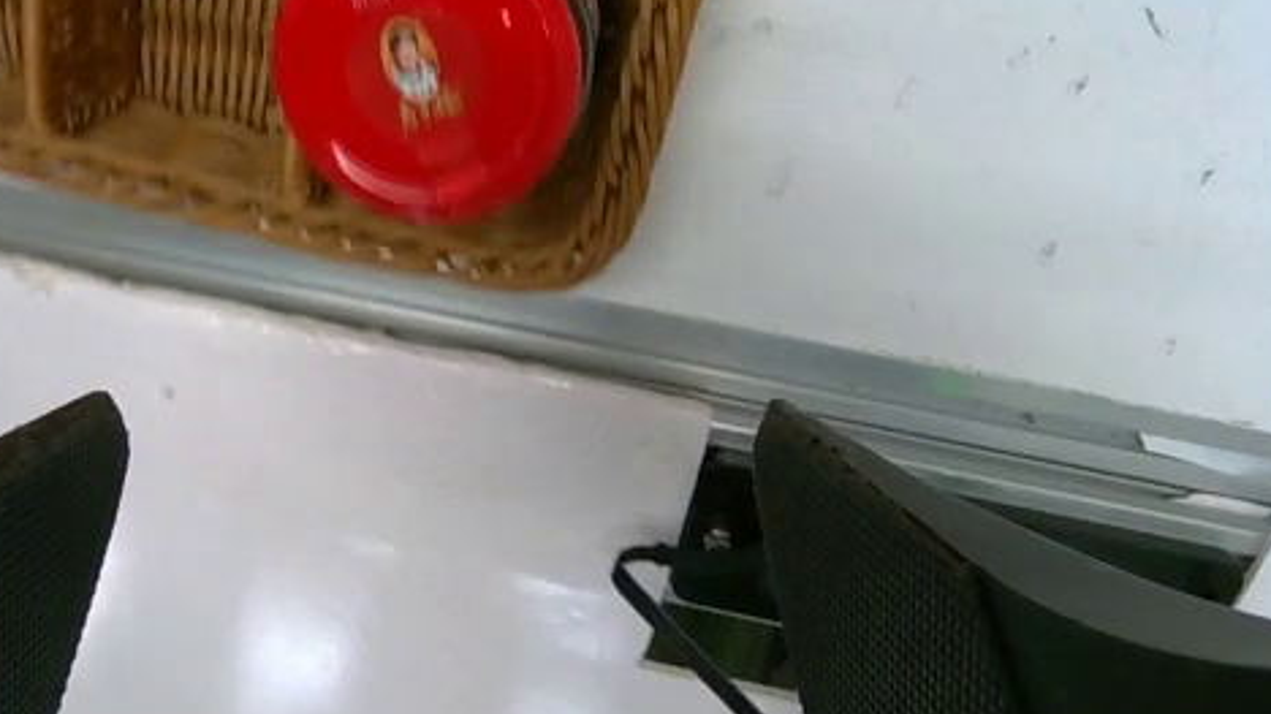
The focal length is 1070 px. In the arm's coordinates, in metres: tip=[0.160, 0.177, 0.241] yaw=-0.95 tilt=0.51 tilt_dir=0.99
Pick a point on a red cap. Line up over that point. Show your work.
Red cap: pixel (430, 47)
Going straight down, the gripper lands at: (595, 99)
Gap right in the image ~ -0.022 m
Gap up in the image ~ 0.037 m
Image right, in the arm's axes = (cos(yaw), sin(yaw)) = (cos(-0.95), sin(-0.95)) = (0.582, -0.813)
Image up, in the arm's axes = (-sin(yaw), cos(yaw)) = (0.813, 0.582)
Move = gap right * image right + gap up * image up = -0.022 * (0.582, -0.813) + 0.037 * (0.813, 0.582) = (0.017, 0.039) m
Target = tip + move = (0.160, 0.177) + (0.017, 0.039) = (0.177, 0.216) m
Distance to move = sqrt(0.017**2 + 0.039**2) = 0.043 m
Lined up before moving (within 0.02 m)? 0.043 >= 0.02, so no
